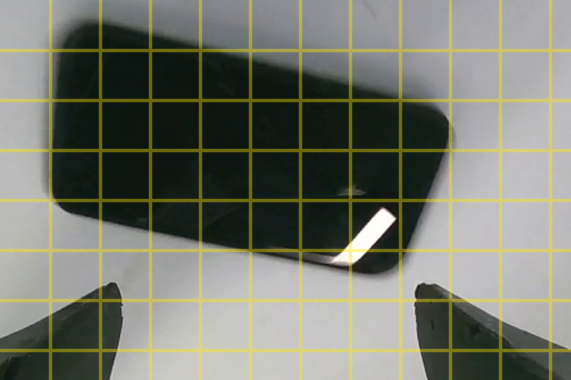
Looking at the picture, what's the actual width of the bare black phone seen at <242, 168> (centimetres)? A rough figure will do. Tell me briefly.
Somewhere near 8 centimetres.
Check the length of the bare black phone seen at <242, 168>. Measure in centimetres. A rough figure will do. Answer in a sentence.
My estimate is 15 centimetres.
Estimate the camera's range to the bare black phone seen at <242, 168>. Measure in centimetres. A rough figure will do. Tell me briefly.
Maybe 20 centimetres.
